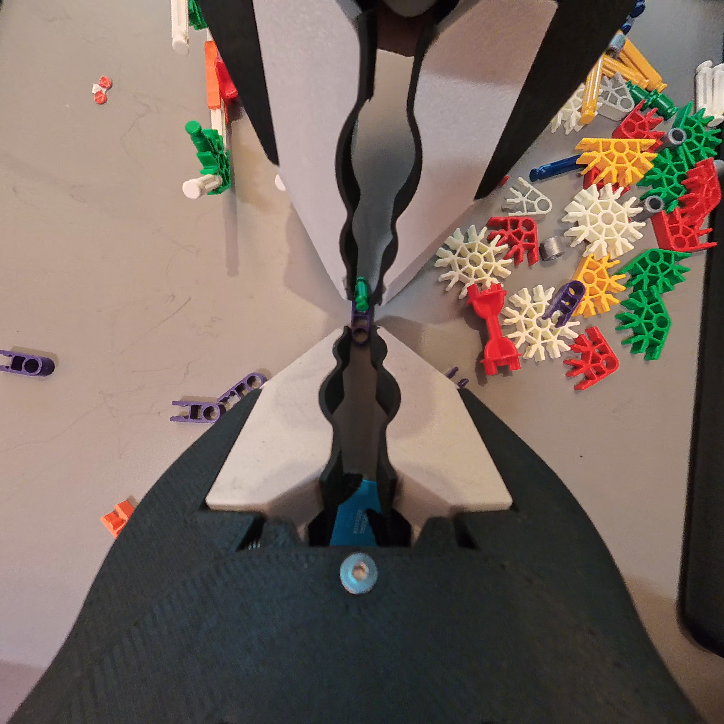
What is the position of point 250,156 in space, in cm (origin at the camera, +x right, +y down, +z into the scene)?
(-6.0, -10.9, 16.2)

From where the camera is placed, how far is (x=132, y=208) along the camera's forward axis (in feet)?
0.517

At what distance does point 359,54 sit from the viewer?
2.79 inches

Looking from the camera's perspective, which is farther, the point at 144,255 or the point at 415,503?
the point at 144,255

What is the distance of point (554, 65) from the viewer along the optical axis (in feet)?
0.221

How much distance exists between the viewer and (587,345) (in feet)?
0.492

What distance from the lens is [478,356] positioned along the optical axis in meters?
0.155

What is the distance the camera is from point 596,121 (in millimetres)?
168

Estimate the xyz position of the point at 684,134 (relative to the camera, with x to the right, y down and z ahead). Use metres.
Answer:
(0.168, -0.119, 0.158)

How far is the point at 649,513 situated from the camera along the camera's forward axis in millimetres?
148

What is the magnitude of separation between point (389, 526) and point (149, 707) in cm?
11.8

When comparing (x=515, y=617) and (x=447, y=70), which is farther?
(x=447, y=70)

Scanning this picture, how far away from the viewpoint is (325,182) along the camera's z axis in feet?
0.314

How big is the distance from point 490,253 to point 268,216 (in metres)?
0.116

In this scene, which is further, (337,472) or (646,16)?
(646,16)

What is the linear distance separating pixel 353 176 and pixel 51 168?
17.1 cm

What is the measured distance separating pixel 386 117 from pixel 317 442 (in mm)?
179

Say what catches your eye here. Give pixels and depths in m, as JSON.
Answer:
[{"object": "table", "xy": [117, 274], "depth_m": 0.154}]
